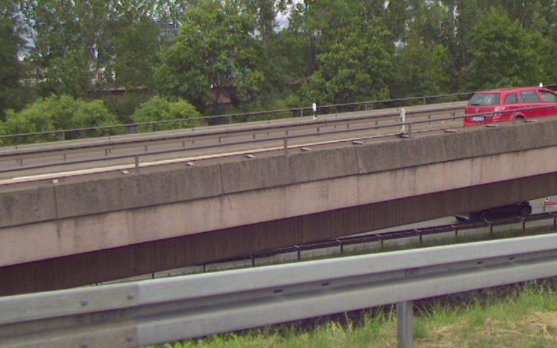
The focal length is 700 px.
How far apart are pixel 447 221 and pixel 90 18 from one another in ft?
143

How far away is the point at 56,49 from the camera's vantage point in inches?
2743

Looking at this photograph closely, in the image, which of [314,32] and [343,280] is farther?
[314,32]

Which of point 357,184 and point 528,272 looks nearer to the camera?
point 528,272

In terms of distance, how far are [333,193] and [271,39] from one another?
60.0 m

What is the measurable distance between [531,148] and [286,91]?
170 feet

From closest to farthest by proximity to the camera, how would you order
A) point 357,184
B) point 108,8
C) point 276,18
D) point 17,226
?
point 17,226 → point 357,184 → point 108,8 → point 276,18

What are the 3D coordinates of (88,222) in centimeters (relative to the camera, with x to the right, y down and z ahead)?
(-331, 80, 1214)

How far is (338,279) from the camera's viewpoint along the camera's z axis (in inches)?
938

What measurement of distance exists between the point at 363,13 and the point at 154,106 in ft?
107

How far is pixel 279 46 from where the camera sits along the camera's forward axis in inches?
2961

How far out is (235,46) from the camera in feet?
204

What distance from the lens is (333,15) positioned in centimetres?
7688

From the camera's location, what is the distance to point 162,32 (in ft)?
249

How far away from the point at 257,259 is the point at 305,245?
2176 millimetres

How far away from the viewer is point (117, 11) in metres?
64.1

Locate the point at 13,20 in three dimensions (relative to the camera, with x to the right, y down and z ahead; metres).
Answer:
(-26.29, -14.76, 68.59)

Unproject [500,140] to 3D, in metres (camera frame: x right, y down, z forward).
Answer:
(5.13, -0.76, 16.04)

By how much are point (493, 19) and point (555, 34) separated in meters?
13.1

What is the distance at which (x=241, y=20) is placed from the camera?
64786 millimetres

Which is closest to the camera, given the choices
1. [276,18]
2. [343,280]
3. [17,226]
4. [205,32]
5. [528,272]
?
[528,272]

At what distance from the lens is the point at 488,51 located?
2708 inches

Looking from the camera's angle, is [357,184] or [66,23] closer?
[357,184]
